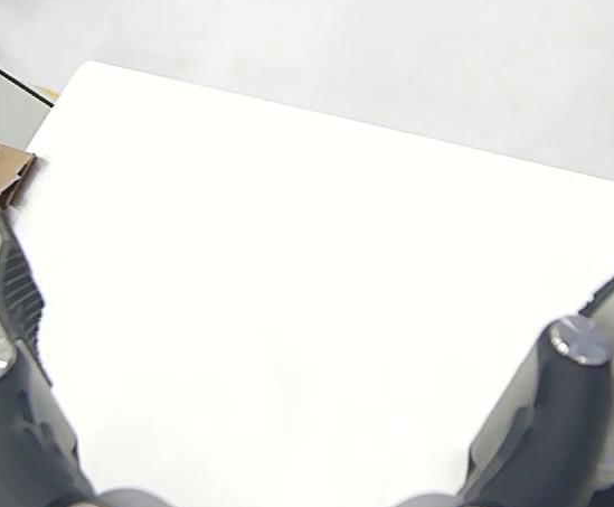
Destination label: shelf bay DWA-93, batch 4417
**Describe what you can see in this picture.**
Two dark gripper fingers reach in from the lower corners over a mostly bare white surface, with a bit of brown cardboard at the left edge and a pale grey floor beyond.

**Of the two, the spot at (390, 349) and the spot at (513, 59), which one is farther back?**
The spot at (513, 59)

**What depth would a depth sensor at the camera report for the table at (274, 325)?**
36.6 centimeters

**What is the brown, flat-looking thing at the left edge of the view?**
A piece of cardboard, possibly part of a box

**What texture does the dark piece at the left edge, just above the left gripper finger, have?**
It has a row of parallel ridges.

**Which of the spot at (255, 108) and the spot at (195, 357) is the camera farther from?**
The spot at (255, 108)

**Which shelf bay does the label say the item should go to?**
DWA-93

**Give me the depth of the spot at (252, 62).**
163.2 centimeters

